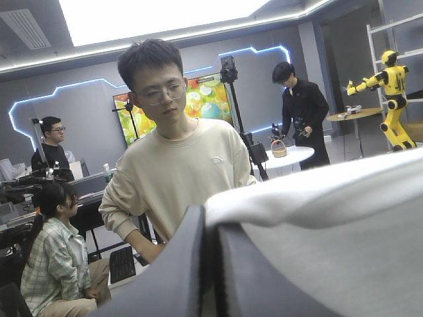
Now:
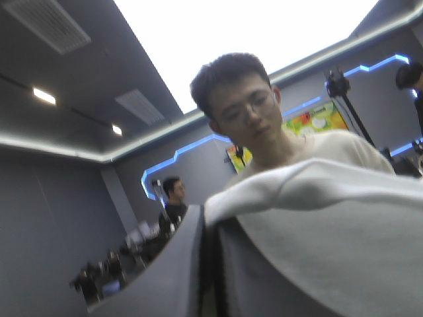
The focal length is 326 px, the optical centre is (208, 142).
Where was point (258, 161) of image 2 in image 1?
[160, 132]
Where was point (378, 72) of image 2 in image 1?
[263, 57]
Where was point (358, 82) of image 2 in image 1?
[246, 63]
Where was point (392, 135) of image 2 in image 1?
[260, 113]
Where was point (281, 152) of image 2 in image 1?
[179, 129]
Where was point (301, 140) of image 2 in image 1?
[195, 123]
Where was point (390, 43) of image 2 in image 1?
[278, 33]
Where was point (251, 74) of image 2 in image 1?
[171, 64]
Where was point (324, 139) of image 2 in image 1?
[210, 126]
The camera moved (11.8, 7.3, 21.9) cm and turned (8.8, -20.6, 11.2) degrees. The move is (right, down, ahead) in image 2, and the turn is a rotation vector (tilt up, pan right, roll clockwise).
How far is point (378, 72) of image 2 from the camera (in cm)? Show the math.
In image 1: (263, 57)
Lens distortion: small
Corrected for the turn = (263, 57) rotated by (-8.8, 20.6, -11.2) degrees = (377, 80)
Shift in y = 80 − 72 = 8 px, too small to triangulate
Estimated depth ≈ 483.7 cm
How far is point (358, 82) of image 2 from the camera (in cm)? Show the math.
In image 1: (246, 63)
Lens distortion: small
Corrected for the turn = (246, 63) rotated by (-8.8, 20.6, -11.2) degrees = (359, 91)
Shift in y = 91 − 82 = 9 px, too small to triangulate
Estimated depth ≈ 487.0 cm
